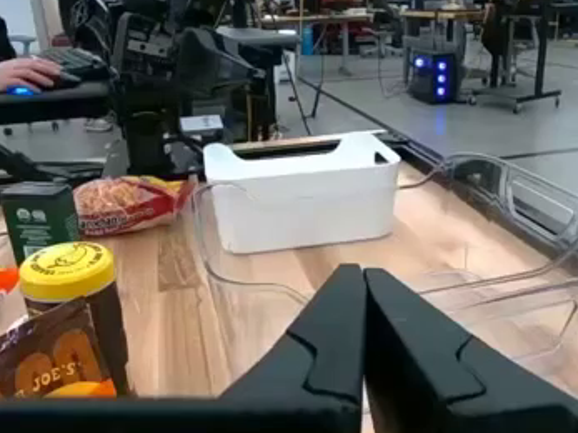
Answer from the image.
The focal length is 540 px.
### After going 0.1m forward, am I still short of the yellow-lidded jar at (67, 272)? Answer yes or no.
Yes.

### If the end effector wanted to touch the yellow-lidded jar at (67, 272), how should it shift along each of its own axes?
14.2cm to the left, 8.1cm down, 15.8cm forward.

